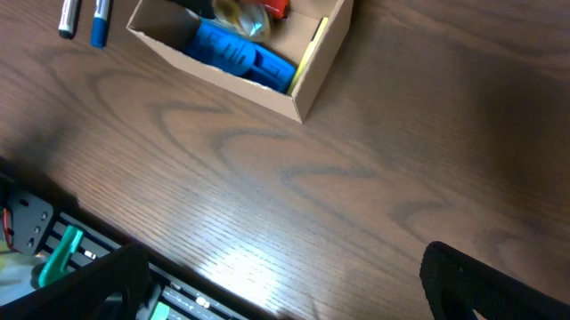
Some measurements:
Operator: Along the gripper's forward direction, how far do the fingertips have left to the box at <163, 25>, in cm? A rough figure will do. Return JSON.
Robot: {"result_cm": 29}
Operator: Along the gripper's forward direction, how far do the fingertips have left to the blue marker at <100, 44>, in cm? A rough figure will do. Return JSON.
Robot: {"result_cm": 35}
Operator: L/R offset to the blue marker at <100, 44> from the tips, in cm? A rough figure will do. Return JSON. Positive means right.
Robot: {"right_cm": -25}
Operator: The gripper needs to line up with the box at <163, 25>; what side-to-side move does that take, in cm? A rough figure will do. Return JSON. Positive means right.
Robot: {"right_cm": -14}
